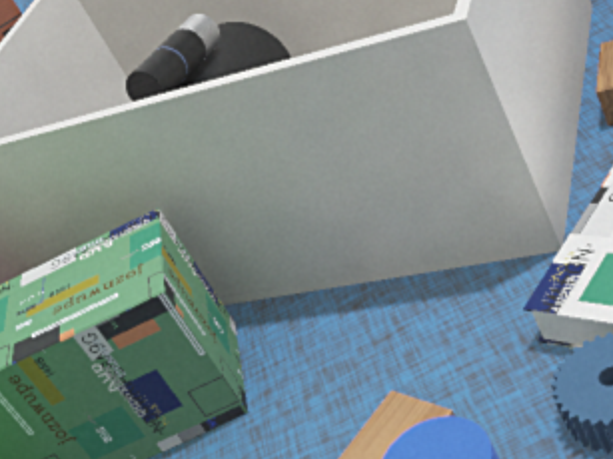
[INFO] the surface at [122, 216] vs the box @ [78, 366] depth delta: 7.2 centimeters
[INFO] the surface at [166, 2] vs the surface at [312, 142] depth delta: 20.9 centimeters
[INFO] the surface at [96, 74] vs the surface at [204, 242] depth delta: 17.0 centimeters
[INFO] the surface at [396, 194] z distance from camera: 48.7 centimeters
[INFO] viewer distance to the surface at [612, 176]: 47.7 centimeters
